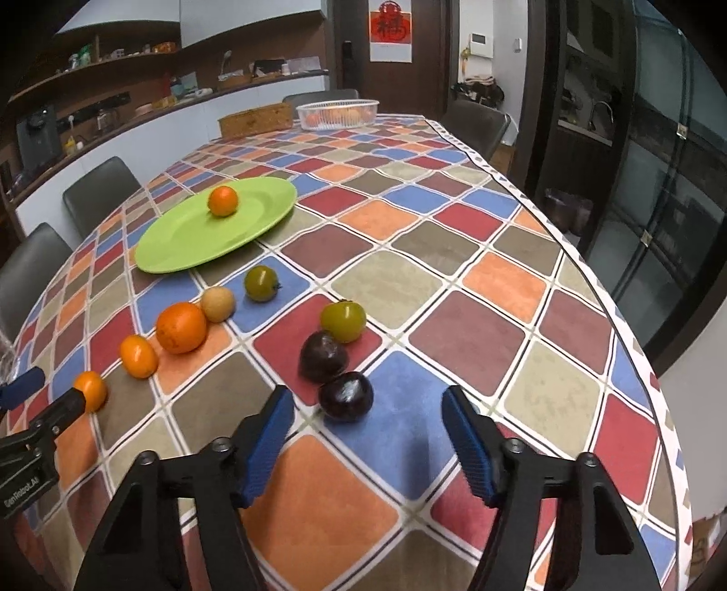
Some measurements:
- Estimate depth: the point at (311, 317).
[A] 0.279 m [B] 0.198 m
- B
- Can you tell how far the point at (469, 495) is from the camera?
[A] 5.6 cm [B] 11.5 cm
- B
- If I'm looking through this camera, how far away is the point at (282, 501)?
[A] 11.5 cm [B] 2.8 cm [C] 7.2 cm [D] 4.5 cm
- A
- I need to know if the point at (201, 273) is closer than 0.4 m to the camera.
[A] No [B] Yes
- B
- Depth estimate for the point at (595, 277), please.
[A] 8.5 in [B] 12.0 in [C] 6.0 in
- A
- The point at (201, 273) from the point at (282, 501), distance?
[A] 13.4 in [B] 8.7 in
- B
